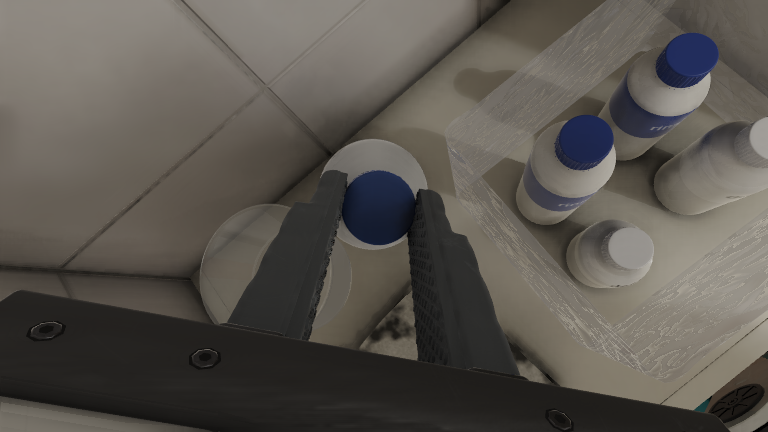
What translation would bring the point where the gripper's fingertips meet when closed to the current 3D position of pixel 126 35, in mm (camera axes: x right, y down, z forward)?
(-129, -86, 16)

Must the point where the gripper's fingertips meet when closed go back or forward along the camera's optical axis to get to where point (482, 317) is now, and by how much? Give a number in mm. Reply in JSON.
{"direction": "back", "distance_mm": 92}

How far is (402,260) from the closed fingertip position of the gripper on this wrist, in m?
0.23

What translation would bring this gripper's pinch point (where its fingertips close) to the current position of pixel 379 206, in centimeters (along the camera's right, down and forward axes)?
(0.1, 0.2, -1.2)

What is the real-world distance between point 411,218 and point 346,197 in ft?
0.10

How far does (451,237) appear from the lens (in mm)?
159

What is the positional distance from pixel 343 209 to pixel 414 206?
3.2 centimetres

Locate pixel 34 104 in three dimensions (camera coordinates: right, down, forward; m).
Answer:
(-0.176, -0.056, 0.222)

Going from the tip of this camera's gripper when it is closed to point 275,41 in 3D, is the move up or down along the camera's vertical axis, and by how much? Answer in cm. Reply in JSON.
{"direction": "up", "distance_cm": 11.1}

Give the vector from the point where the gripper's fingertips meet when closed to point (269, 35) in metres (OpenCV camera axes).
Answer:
(-0.072, -0.112, 0.078)

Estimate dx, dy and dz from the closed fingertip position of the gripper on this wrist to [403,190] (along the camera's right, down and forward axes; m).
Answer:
(0.011, -0.006, -0.012)

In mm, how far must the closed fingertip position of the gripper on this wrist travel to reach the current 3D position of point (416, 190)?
55

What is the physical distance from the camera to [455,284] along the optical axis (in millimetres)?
128

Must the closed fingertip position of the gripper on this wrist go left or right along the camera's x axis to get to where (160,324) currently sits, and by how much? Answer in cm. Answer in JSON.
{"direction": "left", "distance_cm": 3.5}

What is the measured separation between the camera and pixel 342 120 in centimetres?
43.1

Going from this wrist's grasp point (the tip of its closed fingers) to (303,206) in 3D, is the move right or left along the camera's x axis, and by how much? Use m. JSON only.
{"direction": "left", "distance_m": 0.026}

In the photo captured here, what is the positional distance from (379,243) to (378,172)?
0.03 m

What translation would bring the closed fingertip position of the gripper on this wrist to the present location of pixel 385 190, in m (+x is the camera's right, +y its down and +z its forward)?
(0.003, -0.006, -0.013)

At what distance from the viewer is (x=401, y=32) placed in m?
0.38

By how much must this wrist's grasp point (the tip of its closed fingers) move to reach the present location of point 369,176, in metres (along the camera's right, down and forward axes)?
(-0.004, -0.012, -0.014)
